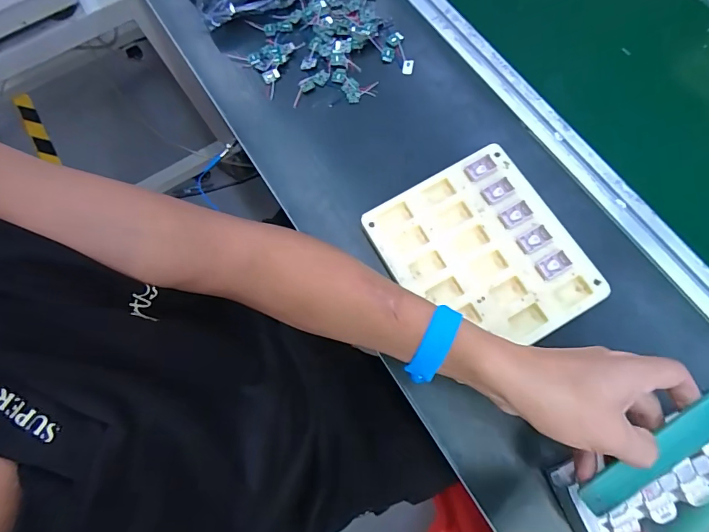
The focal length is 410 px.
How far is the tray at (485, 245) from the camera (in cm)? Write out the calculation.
Edge pixels: (422, 180), (545, 336)
Real size ≈ 20.9 cm
Apparent size = √((545 − 422)² + (336 − 180)²) = 199 px
Distance = focal length × real size / apparent size = 410 × 20.9 / 199 = 43.1 cm
